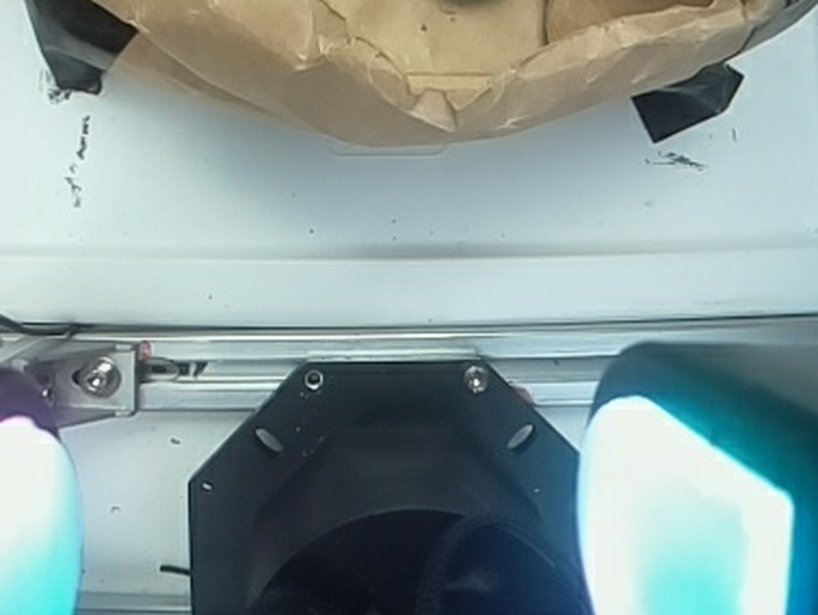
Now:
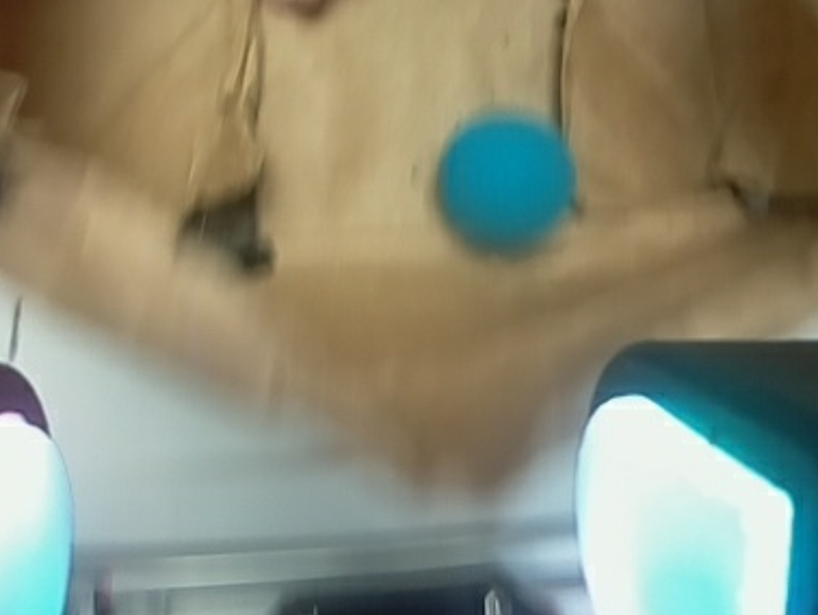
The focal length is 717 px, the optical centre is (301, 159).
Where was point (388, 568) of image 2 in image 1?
[385, 358]
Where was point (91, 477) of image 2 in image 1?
[139, 267]
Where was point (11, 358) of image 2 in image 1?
[79, 165]
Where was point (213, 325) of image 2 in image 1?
[268, 9]
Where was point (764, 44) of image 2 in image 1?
out of view
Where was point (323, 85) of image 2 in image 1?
out of view
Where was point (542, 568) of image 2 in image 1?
[516, 368]
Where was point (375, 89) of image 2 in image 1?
out of view
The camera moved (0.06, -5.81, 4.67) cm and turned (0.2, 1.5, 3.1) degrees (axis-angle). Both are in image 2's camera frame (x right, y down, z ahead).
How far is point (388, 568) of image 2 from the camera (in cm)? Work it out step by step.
Same point in image 1: (385, 358)
Lens distortion: too large to triangulate
Depth by eye ≈ 23.0 cm
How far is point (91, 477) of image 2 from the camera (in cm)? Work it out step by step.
Same point in image 1: (139, 267)
Lens distortion: small
Without the rotation = (139, 267) rotated by (-0.2, -1.5, -3.1) degrees = (125, 279)
Disparity in y = 279 - 477 = -198 px
Pixels from centre = 279 - 159 = 120 px
Depth = (focal length * move down - pixels from centre * move ahead) / disparity = (717 * (-5.81) - 120 * 4.67) / (-198) = (-4165.77 - 560.4) / (-198) = -4726.17 / (-198) = 23.9 cm
